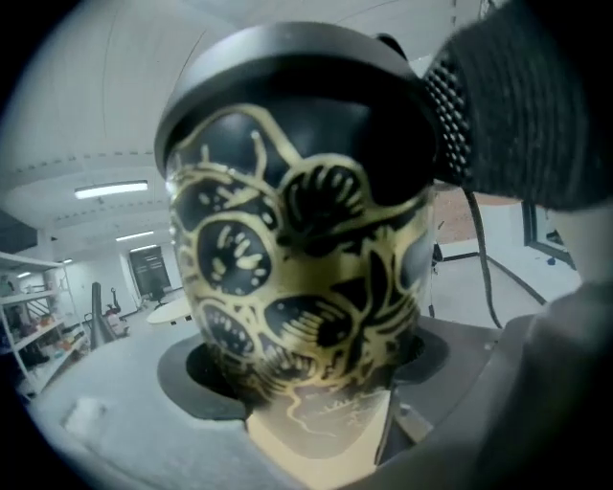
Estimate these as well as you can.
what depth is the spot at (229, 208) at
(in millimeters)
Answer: about 100mm
